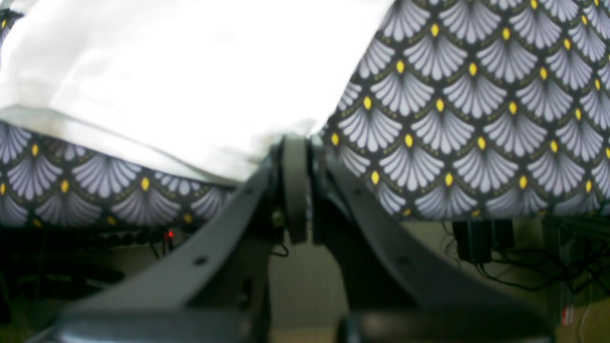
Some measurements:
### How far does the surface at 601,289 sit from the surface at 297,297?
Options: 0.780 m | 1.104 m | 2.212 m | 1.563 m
1.104 m

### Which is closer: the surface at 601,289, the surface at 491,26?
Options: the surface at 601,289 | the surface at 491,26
the surface at 491,26

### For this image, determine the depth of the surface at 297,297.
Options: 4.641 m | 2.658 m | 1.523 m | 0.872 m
0.872 m

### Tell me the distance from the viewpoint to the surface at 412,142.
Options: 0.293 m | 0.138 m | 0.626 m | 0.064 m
0.138 m

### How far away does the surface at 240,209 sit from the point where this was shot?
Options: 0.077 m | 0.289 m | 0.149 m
0.077 m

